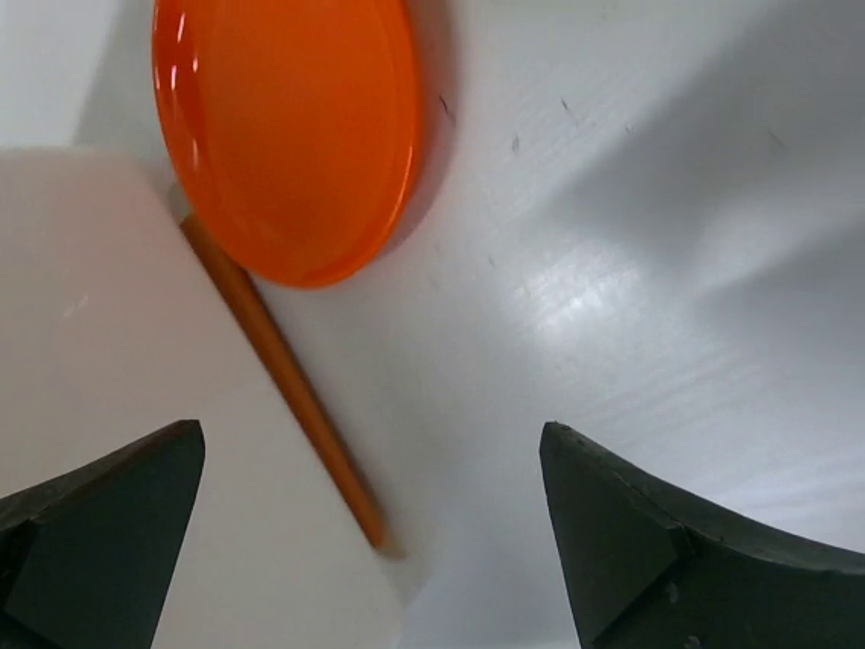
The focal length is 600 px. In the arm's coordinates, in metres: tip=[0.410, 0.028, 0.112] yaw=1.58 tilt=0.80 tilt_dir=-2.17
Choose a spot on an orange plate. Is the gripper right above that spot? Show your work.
Orange plate: pixel (289, 105)
Going straight down, the gripper lands at: (546, 328)
Offset right in the picture ≈ -0.120 m
Offset up in the picture ≈ 0.070 m
Picture right, in the arm's axes = (cos(yaw), sin(yaw)) = (cos(1.58), sin(1.58)) = (-0.009, 1.000)
Picture up, in the arm's axes = (-sin(yaw), cos(yaw)) = (-1.000, -0.009)
Move = offset right · picture right + offset up · picture up = -0.120 · (-0.009, 1.000) + 0.070 · (-1.000, -0.009) = (-0.069, -0.121) m
Goal = tip + move = (0.410, 0.028) + (-0.069, -0.121) = (0.341, -0.093) m
Length of the move = √((-0.069)² + (-0.121)²) = 0.139 m
Lined up (within 0.02 m)? 0.139 ≥ 0.02, so no
